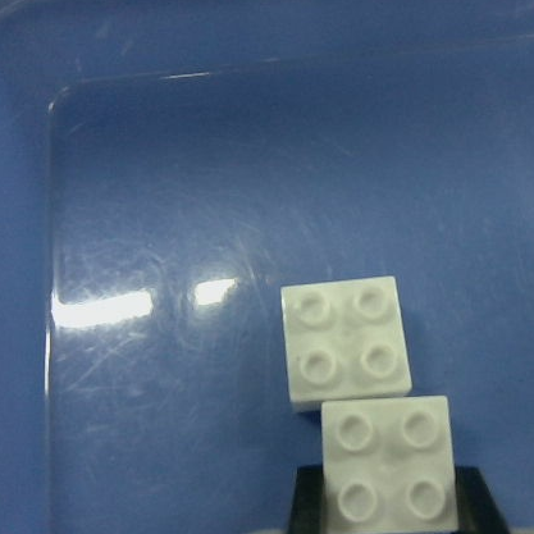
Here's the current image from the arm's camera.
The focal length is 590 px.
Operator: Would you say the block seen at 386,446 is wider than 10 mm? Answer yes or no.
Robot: Yes.
